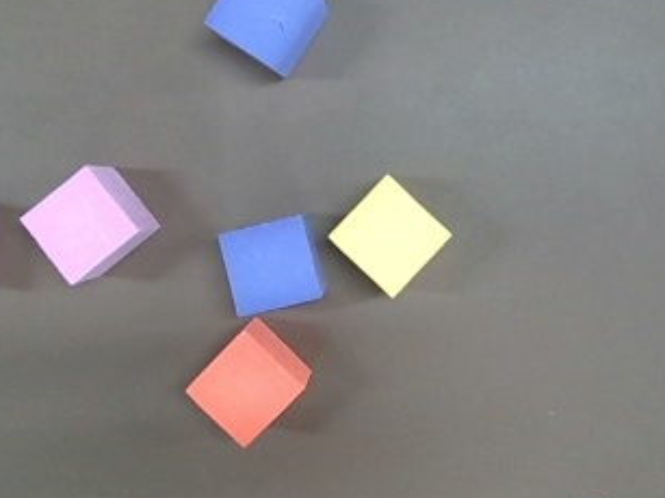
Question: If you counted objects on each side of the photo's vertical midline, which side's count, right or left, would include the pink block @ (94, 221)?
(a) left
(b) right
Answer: (a)

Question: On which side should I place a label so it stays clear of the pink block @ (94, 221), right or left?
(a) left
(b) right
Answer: (b)

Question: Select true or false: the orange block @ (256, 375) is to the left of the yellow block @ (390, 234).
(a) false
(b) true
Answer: (b)

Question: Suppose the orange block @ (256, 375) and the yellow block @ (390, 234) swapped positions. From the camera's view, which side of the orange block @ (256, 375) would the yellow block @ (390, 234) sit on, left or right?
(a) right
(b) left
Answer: (b)

